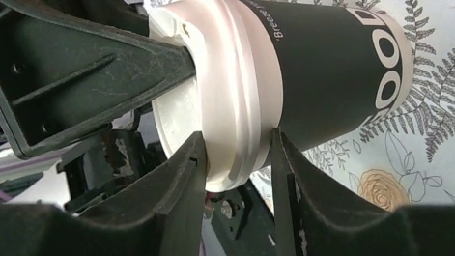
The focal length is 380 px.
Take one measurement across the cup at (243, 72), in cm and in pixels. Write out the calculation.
Real size ≈ 12.1 cm
Opposite edges: (155, 115), (369, 11)
Apparent size = √((369 - 155)² + (115 - 11)²) = 238 px
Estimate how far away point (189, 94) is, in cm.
16.2
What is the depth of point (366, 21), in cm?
18.6
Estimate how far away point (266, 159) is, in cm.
14.8
